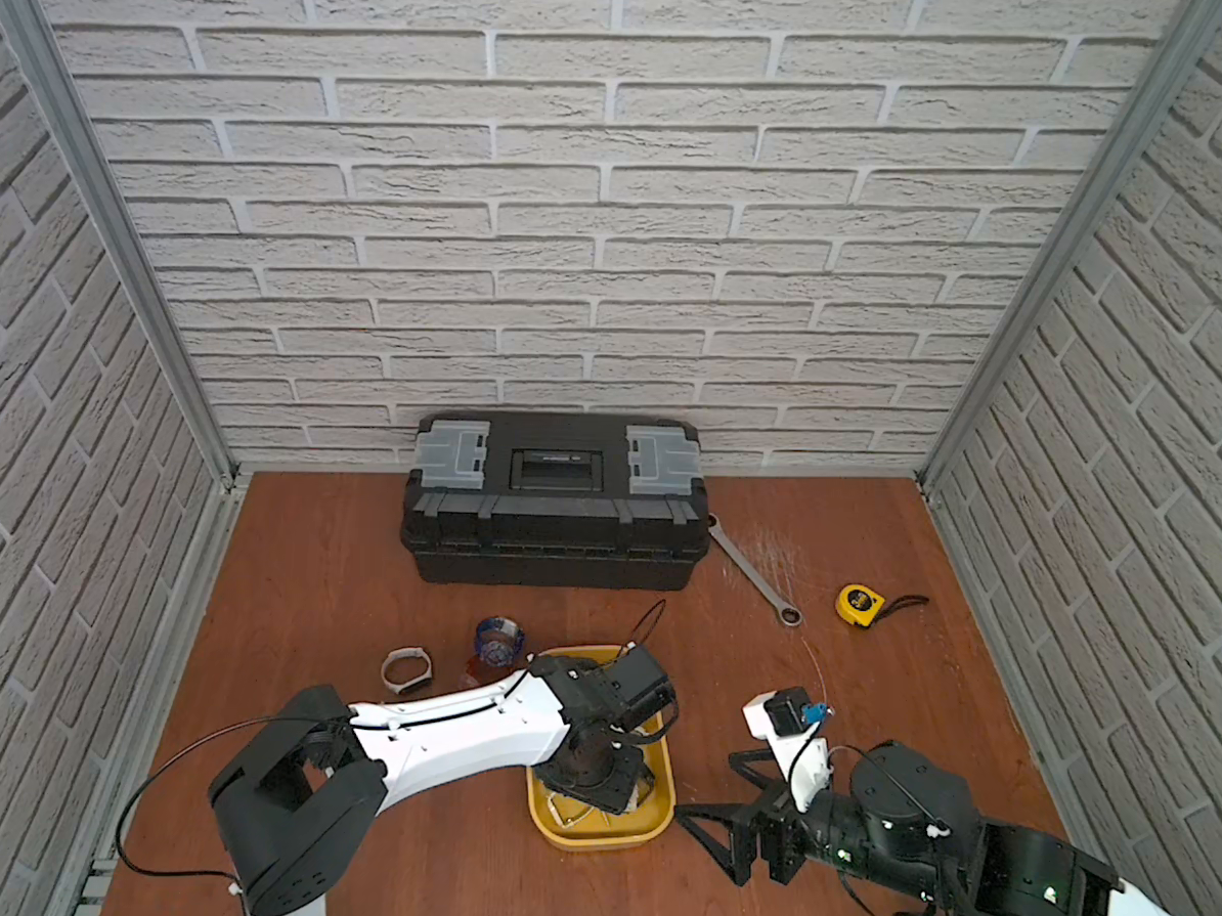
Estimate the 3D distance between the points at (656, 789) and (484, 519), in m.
0.395
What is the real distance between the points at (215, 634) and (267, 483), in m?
0.295
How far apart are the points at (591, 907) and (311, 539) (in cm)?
66.0
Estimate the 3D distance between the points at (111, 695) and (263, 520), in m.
0.336
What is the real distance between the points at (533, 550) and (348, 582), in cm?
30.5
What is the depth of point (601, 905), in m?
0.817
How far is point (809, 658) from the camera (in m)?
1.016
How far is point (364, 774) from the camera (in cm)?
46.0
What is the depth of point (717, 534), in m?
1.144
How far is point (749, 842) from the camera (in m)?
0.585
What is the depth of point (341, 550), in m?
1.126
